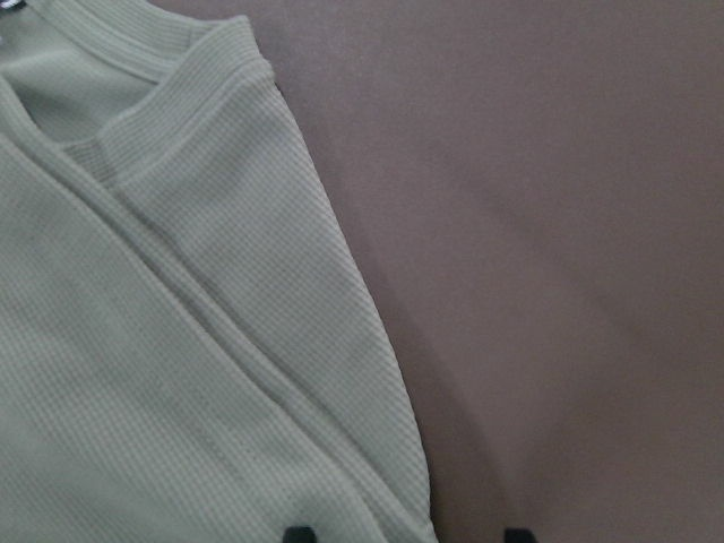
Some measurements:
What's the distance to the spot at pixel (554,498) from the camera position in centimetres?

15.5 centimeters

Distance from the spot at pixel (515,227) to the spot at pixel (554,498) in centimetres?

8.2 centimeters

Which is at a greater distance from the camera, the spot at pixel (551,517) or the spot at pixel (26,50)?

the spot at pixel (26,50)

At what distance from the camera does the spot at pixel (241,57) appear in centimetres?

17.7 centimeters

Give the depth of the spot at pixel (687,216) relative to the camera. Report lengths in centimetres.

16.0 centimeters

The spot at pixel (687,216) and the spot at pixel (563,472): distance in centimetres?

8.6 centimeters

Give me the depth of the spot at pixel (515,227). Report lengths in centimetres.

16.4 centimeters

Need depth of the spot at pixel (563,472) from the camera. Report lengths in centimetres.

15.5 centimeters

